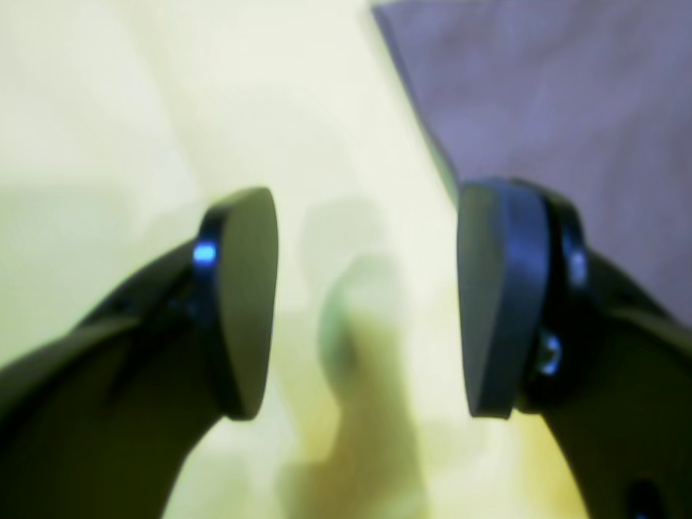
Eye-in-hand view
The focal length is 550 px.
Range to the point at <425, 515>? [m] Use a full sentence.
Seen from the camera, the point at <425, 515> lies at a depth of 0.161 metres.
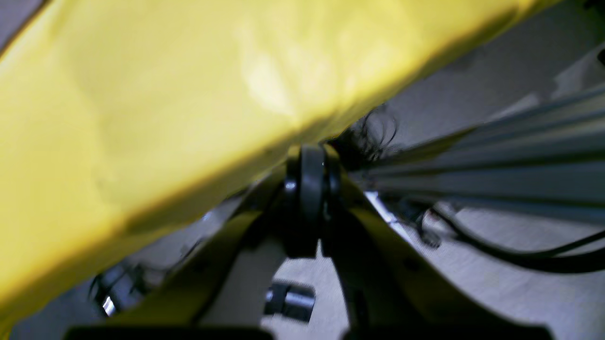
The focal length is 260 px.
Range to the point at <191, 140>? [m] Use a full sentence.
Seen from the camera, the point at <191, 140> lies at a depth of 0.163 metres.
